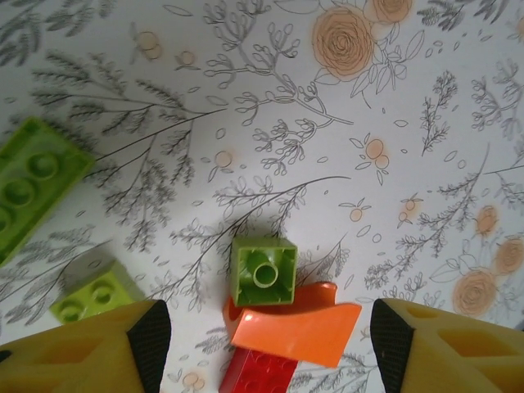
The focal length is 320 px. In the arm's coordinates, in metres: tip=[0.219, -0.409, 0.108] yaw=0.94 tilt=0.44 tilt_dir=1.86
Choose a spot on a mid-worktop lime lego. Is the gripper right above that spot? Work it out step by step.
Mid-worktop lime lego: pixel (263, 270)
Going straight down, the gripper lands at: (229, 248)
Offset right in the picture ≈ 0.017 m
Offset up in the picture ≈ -0.013 m
Picture right, in the arm's axes = (cos(yaw), sin(yaw)) = (cos(0.94), sin(0.94)) = (0.590, 0.808)
Picture up, in the arm's axes = (-sin(yaw), cos(yaw)) = (-0.808, 0.590)
Move = offset right × picture right + offset up × picture up = 0.017 × (0.590, 0.808) + (-0.013) × (-0.808, 0.590) = (0.021, 0.006) m
New position = tip + move = (0.219, -0.409) + (0.021, 0.006) = (0.240, -0.403) m
Length of the move = √(0.021² + 0.006²) = 0.022 m
Lined up (within 0.02 m)? 0.022 ≥ 0.02, so no
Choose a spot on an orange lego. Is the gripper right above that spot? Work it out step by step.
Orange lego: pixel (299, 327)
Going straight down, the gripper lands at: (229, 248)
Offset right in the picture ≈ 0.032 m
Offset up in the picture ≈ -0.040 m
Picture right, in the arm's axes = (cos(yaw), sin(yaw)) = (cos(0.94), sin(0.94)) = (0.590, 0.808)
Picture up, in the arm's axes = (-sin(yaw), cos(yaw)) = (-0.808, 0.590)
Move = offset right × picture right + offset up × picture up = 0.032 × (0.590, 0.808) + (-0.040) × (-0.808, 0.590) = (0.051, 0.002) m
New position = tip + move = (0.219, -0.409) + (0.051, 0.002) = (0.270, -0.407) m
Length of the move = √(0.051² + 0.002²) = 0.051 m
Lined up (within 0.02 m)? 0.051 ≥ 0.02, so no
